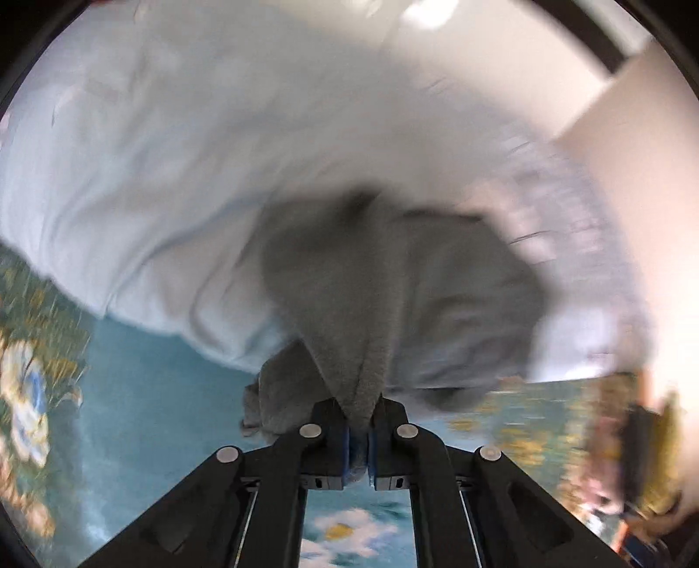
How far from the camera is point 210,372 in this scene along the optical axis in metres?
0.271

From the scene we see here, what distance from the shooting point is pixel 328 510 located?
0.779 ft

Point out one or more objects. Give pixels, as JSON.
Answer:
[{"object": "crumpled grey garment", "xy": [349, 284]}]

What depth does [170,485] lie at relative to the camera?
0.672 ft

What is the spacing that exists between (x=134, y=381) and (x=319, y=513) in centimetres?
27.4

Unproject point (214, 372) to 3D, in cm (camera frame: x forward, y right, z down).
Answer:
(27.2, -15.8, 8.4)

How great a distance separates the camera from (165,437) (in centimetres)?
22.8

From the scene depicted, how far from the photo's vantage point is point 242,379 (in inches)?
10.91

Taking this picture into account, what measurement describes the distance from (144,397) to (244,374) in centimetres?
14.1

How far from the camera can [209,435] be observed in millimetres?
244

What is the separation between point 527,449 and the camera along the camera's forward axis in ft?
0.980

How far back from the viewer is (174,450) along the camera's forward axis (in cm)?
22.5

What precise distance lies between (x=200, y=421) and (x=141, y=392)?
9.0 centimetres

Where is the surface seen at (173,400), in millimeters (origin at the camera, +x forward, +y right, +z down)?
(248, -209, 118)

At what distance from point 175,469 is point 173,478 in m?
0.014
